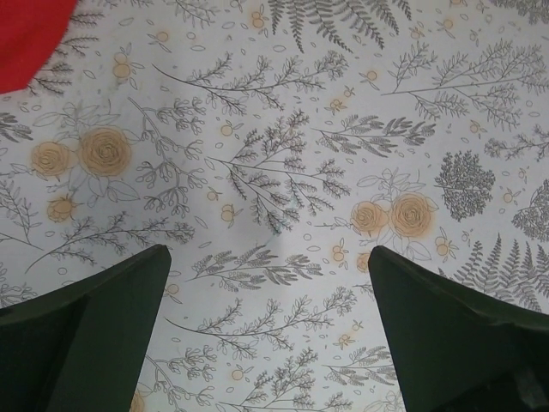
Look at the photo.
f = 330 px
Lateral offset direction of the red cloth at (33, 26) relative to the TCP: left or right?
Left.

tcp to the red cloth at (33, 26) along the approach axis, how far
168 mm.

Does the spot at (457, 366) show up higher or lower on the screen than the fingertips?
Lower.

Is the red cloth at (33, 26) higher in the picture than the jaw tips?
Yes.

